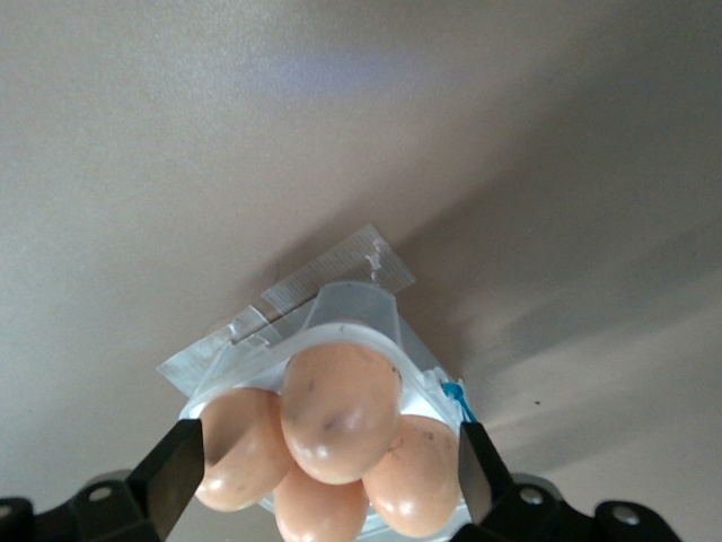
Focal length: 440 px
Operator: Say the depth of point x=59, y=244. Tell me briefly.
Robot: Close to 7.0 in.
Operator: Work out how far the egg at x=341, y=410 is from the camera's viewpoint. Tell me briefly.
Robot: Looks like 5.2 in.
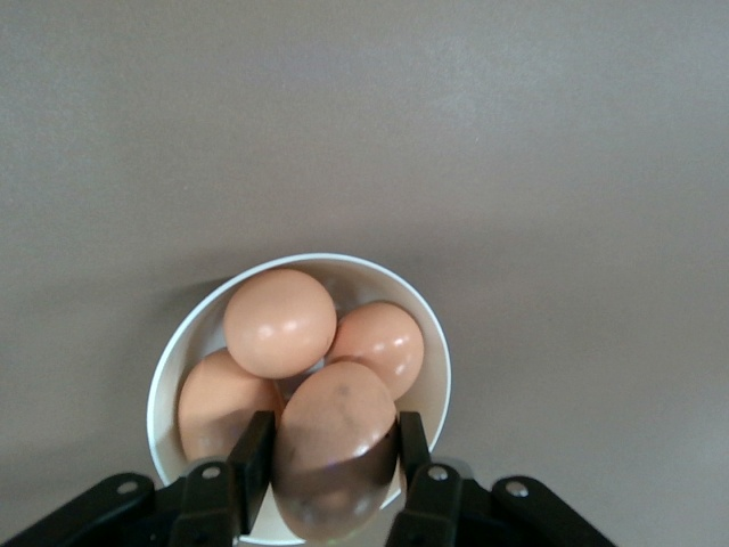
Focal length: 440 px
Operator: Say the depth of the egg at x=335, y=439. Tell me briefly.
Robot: Close to 5.4 in.
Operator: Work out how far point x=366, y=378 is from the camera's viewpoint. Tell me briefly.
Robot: Looks like 6.2 in.
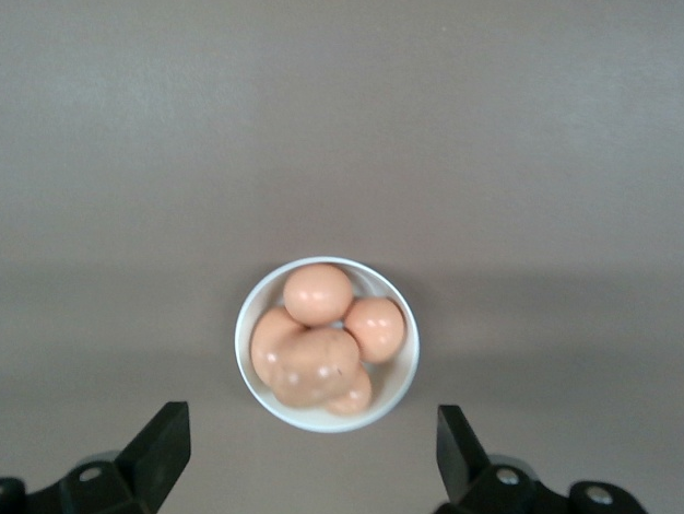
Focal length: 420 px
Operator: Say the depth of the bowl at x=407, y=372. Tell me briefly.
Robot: Close to 11.0 in.
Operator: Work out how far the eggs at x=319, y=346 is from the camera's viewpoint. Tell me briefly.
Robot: Looks like 9.6 in.
